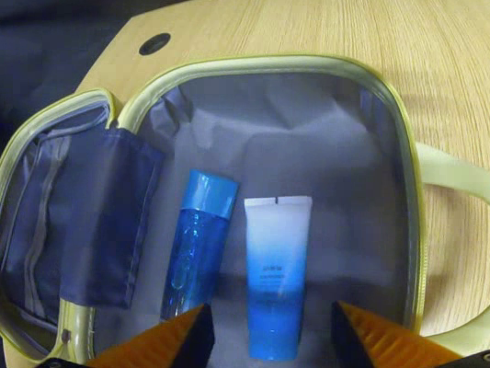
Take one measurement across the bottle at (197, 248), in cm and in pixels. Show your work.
Real size ≈ 3.7 cm
Edge pixels: (173, 242), (221, 254)
Size in pixels = √((221 − 173)² + (254 − 242)²) = 49 px
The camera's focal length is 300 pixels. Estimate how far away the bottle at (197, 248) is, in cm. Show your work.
Distance from the camera = focal length × real size ÷ size in pixels = 300 × 3.7 ÷ 49 = 22.7 cm
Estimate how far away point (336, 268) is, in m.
0.189
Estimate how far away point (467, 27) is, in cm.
24.3
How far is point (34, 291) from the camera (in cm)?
22.6
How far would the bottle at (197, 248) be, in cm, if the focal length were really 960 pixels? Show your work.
Distance from the camera = focal length × real size ÷ size in pixels = 960 × 3.7 ÷ 49 = 72.5 cm
